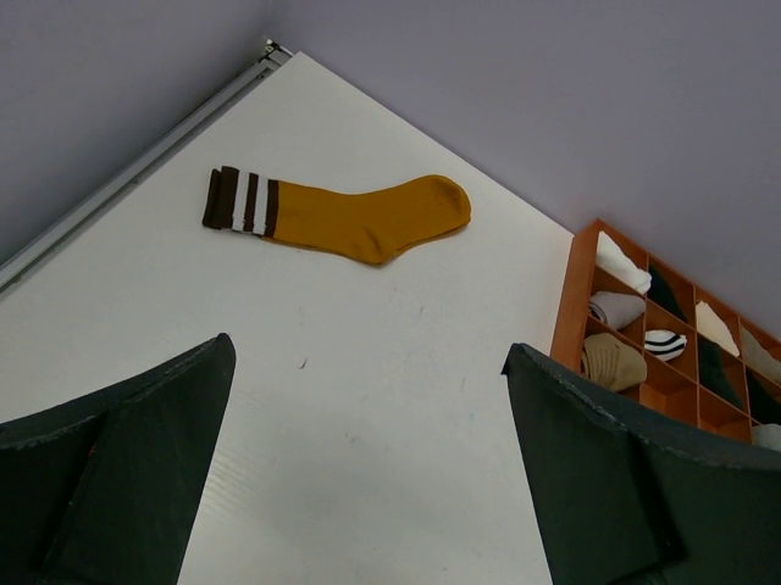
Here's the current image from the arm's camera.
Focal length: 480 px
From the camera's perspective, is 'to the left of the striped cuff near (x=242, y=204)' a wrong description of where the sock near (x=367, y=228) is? yes
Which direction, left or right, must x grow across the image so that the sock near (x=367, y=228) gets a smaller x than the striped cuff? left
